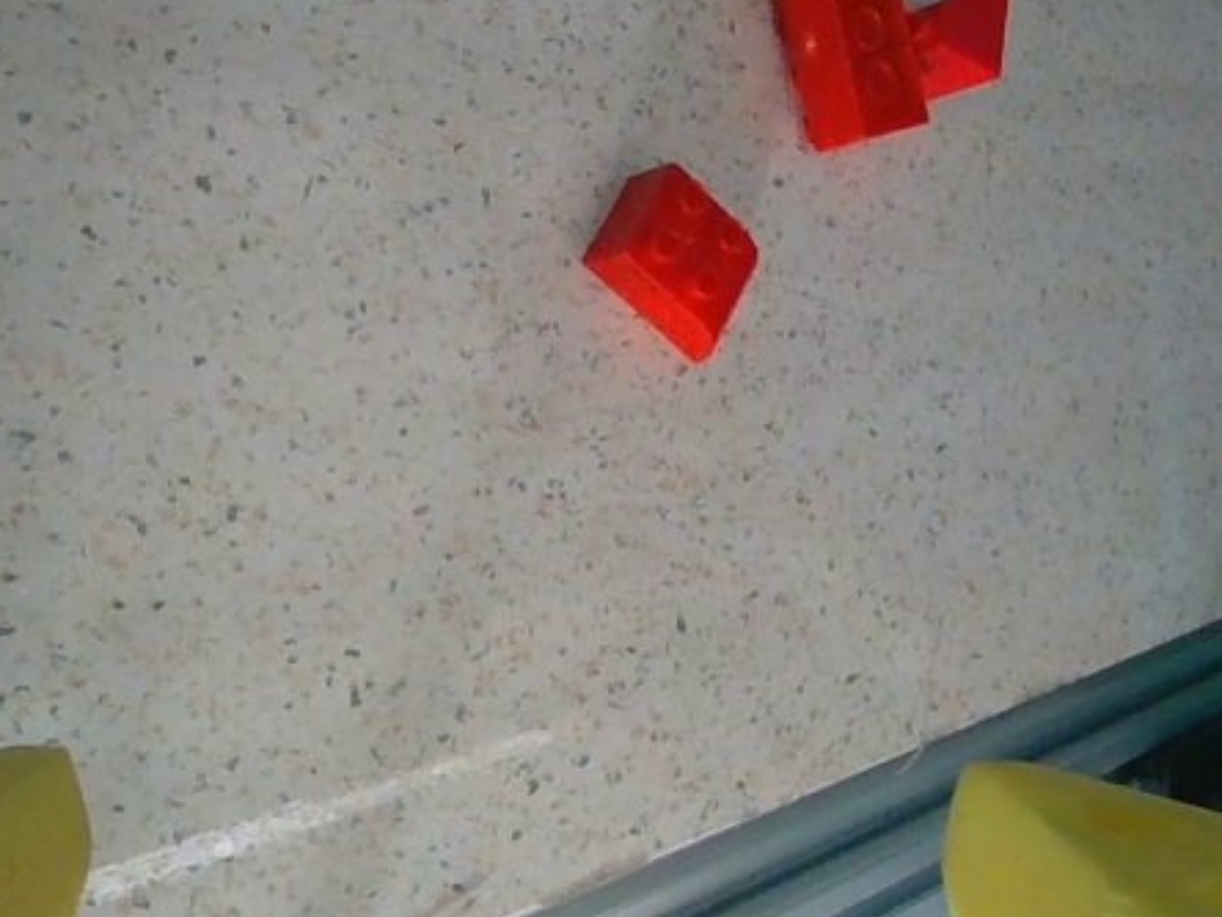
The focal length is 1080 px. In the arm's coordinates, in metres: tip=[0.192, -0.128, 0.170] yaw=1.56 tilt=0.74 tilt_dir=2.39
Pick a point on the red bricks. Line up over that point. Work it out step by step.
Red bricks: at (670, 257)
Going straight down, the gripper lands at: (124, 608)
Gap right in the image ≈ 0.130 m
Gap up in the image ≈ 0.085 m
Image right, in the arm's axes = (cos(yaw), sin(yaw)) = (cos(1.56), sin(1.56)) = (0.011, 1.000)
Image up, in the arm's axes = (-sin(yaw), cos(yaw)) = (-1.000, 0.011)
Move = gap right × image right + gap up × image up = 0.130 × (0.011, 1.000) + 0.085 × (-1.000, 0.011) = (-0.084, 0.131) m
Goal = tip + move = (0.192, -0.128) + (-0.084, 0.131) = (0.108, 0.003) m
Length of the move = √((-0.084)² + 0.131²) = 0.156 m
Lined up before the move (within 0.02 m)? 0.156 ≥ 0.02, so no
